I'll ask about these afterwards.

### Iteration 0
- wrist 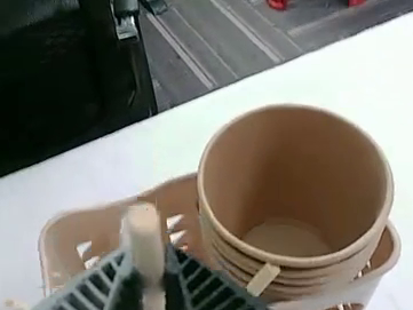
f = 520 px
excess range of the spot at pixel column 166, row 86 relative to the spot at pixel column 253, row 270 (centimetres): 139.7
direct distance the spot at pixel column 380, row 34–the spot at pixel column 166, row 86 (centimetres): 112.8
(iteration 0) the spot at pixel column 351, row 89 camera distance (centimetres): 48.3
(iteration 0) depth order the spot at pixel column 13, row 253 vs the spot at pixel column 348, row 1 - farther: spot at pixel column 348, row 1

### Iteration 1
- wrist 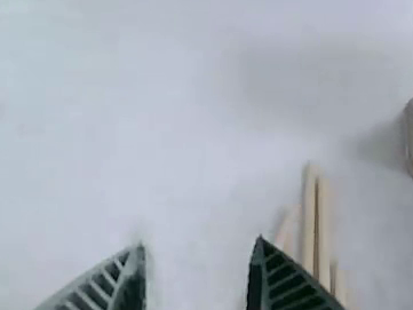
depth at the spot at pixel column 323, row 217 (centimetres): 27.8
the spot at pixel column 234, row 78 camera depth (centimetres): 36.2
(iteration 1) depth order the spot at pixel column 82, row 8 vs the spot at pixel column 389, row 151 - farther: spot at pixel column 82, row 8
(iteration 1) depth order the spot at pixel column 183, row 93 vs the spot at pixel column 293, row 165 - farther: spot at pixel column 183, row 93
